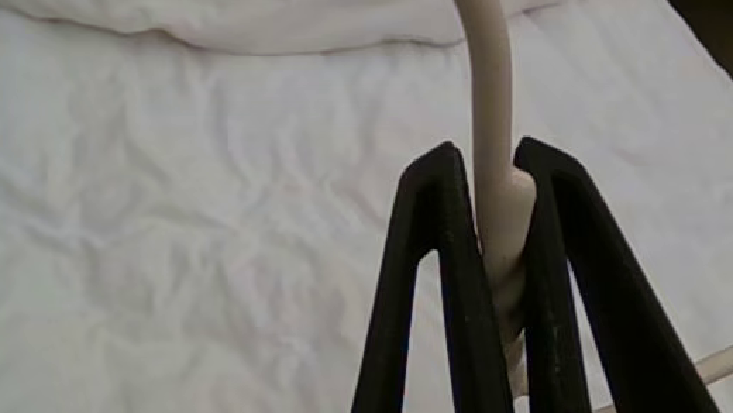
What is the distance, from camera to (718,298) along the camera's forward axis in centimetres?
74.3

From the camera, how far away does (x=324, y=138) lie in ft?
2.690

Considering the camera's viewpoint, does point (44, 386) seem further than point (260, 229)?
No

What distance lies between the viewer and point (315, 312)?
0.677 meters

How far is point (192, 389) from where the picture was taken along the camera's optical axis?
0.616 metres

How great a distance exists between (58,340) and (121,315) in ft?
0.150

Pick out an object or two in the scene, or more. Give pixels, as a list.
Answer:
- cream hanger [479,47]

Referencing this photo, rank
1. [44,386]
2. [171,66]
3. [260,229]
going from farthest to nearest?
[171,66] → [260,229] → [44,386]

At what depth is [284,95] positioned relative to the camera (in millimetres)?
854

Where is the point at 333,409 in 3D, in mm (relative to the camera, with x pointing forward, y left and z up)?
(621, 22, -138)

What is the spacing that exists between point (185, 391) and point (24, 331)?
118 millimetres

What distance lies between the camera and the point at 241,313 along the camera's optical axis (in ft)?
2.188

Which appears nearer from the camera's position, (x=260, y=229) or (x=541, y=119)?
(x=260, y=229)

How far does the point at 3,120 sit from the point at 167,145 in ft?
0.436

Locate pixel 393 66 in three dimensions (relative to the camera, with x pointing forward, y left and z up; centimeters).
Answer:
(90.9, -2.8, 13.7)

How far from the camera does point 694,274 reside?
757mm

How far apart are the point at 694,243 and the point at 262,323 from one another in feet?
1.259

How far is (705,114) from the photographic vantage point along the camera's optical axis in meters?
0.925
